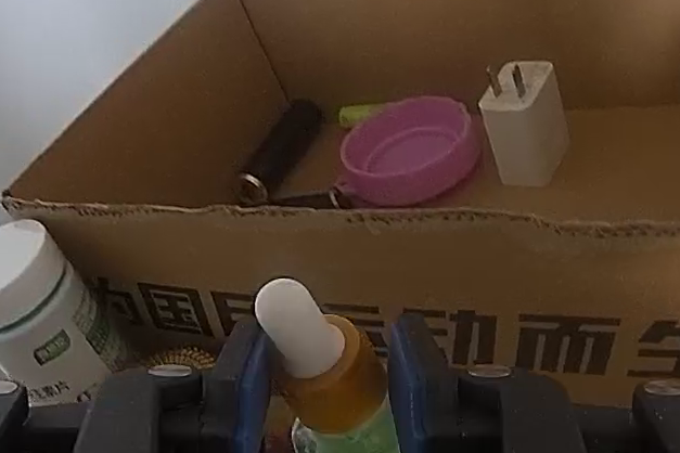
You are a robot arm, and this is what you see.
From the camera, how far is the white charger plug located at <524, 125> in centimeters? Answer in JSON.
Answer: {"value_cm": 36.2}
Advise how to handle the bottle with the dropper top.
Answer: Grip it gently and keep it upright so that it doesn't spill or break.
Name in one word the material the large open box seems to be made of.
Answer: Cardboard
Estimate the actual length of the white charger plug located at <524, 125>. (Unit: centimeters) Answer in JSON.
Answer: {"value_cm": 6.2}
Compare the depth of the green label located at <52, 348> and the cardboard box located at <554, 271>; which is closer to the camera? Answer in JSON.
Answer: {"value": "cardboard box"}
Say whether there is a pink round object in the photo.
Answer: Yes, there is.
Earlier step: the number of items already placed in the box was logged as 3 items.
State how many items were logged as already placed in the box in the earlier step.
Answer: The earlier step logged 3 items as already placed in the box.
